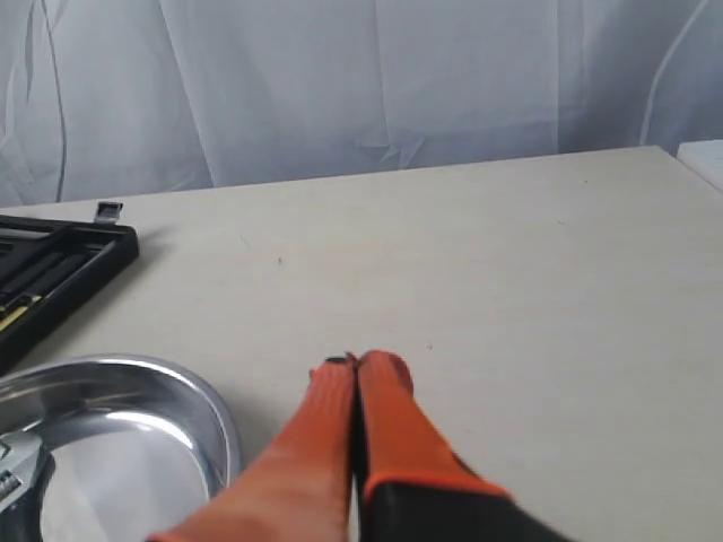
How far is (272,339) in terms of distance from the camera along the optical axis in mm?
430

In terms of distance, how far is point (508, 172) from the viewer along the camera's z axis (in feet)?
2.098

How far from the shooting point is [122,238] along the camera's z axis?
0.538 metres

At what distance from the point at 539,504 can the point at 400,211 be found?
0.341 m

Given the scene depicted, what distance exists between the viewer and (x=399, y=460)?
77 millimetres

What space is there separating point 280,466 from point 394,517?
1.9 cm

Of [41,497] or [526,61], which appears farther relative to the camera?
[526,61]

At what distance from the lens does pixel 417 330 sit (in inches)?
16.64

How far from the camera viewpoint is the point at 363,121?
71.9cm

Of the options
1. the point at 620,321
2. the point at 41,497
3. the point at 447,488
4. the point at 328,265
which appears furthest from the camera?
the point at 328,265

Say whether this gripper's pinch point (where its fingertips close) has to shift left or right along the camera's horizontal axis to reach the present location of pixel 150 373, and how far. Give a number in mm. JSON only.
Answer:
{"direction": "left", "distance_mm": 133}

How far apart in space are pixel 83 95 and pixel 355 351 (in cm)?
51.7

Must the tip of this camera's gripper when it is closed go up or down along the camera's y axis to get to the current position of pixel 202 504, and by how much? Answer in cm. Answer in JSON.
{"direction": "down", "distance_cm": 11.3}

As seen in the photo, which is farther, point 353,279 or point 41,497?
point 353,279

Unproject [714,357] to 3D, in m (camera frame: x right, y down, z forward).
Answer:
(0.234, 0.073, 0.372)

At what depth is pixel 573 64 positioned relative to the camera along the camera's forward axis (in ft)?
2.258

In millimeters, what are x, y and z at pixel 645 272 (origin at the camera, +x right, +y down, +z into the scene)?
(231, 20, 455)

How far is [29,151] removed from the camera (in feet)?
2.404

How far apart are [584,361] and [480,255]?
0.146m

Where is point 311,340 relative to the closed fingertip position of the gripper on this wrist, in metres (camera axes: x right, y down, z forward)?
(-0.037, 0.039, 0.304)

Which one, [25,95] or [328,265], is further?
[25,95]

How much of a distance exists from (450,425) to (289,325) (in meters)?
0.155

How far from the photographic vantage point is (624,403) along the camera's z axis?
347mm

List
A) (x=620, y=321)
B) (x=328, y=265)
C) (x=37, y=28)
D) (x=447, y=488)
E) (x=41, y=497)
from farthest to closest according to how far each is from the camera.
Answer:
(x=37, y=28), (x=328, y=265), (x=620, y=321), (x=41, y=497), (x=447, y=488)

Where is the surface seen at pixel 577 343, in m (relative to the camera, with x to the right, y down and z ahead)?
(0.153, 0.068, 0.394)

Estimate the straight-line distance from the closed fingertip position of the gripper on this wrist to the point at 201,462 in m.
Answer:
0.257

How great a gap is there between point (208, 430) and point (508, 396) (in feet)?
0.615
